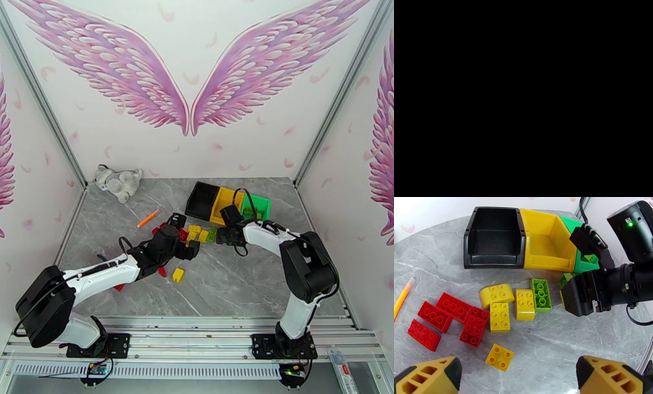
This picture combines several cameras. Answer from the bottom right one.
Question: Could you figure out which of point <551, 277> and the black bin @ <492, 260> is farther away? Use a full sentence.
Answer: Of point <551, 277> and the black bin @ <492, 260>, the one with the larger depth is point <551, 277>.

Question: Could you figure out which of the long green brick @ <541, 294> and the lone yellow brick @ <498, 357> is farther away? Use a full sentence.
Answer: Of the long green brick @ <541, 294> and the lone yellow brick @ <498, 357>, the one with the larger depth is the long green brick.

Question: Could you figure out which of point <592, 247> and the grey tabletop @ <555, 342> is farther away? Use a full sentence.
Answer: Of point <592, 247> and the grey tabletop @ <555, 342>, the one with the larger depth is the grey tabletop @ <555, 342>.

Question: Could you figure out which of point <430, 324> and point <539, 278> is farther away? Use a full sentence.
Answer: Of point <430, 324> and point <539, 278>, the one with the larger depth is point <539, 278>.

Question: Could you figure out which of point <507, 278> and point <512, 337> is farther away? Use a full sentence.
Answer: Of point <507, 278> and point <512, 337>, the one with the larger depth is point <507, 278>.

